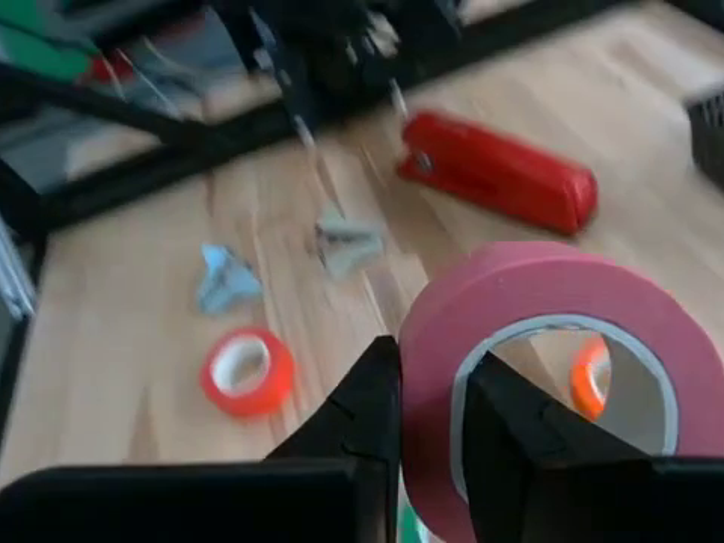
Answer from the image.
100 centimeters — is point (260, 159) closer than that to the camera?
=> yes
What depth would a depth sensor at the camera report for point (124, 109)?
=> Maybe 48.9 centimeters.
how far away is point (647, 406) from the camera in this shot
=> 9.4 centimeters or so.
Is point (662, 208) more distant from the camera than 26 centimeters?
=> yes
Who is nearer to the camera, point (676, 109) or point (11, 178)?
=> Pretty sure it's point (676, 109).
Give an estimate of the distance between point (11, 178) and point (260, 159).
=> approx 25.3 centimeters
